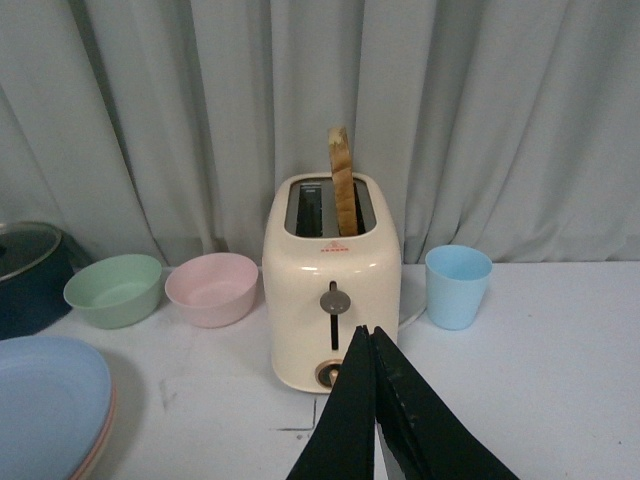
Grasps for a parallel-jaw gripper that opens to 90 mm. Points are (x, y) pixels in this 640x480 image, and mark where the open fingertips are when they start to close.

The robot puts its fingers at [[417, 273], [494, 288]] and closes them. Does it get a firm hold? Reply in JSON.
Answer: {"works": true}

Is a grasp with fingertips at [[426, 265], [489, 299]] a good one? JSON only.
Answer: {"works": false, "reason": "blocked"}

